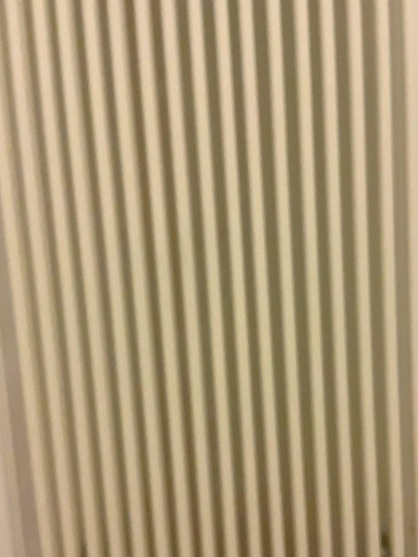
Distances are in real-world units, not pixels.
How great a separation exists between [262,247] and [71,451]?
55cm

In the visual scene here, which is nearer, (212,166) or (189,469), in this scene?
(212,166)

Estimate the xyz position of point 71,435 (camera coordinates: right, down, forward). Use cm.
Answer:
(-27, 31, 134)

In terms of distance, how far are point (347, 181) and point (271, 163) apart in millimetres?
162

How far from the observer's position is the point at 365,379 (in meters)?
1.25

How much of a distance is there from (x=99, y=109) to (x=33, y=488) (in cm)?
78

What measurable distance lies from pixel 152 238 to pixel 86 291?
0.17 m

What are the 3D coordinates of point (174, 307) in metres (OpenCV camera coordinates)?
(-0.07, 0.06, 1.33)

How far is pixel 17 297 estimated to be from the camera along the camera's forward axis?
138 cm

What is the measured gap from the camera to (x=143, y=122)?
1.26 metres

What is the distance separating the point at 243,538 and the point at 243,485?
12 centimetres

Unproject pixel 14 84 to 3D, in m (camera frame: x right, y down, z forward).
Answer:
(-0.36, -0.35, 1.29)

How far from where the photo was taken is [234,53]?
1.22 metres

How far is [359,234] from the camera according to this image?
130 centimetres

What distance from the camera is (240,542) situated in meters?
1.40

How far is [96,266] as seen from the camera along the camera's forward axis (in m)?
1.35

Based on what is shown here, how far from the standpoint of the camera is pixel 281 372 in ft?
4.20

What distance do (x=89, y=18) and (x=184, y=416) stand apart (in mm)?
749

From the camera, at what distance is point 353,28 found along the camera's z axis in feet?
3.92

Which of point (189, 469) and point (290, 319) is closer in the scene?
point (290, 319)

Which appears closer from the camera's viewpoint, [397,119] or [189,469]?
[397,119]
